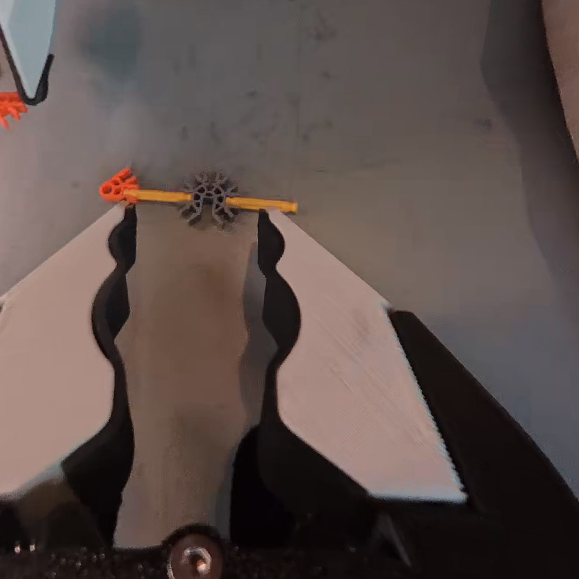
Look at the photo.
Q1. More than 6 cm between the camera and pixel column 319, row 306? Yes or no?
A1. yes

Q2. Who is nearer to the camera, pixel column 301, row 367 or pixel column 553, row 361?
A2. pixel column 301, row 367

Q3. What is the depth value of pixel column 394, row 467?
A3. approximately 7.2 cm

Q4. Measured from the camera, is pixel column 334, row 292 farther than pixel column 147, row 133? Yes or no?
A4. no

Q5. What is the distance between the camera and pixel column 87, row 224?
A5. approximately 16.5 cm

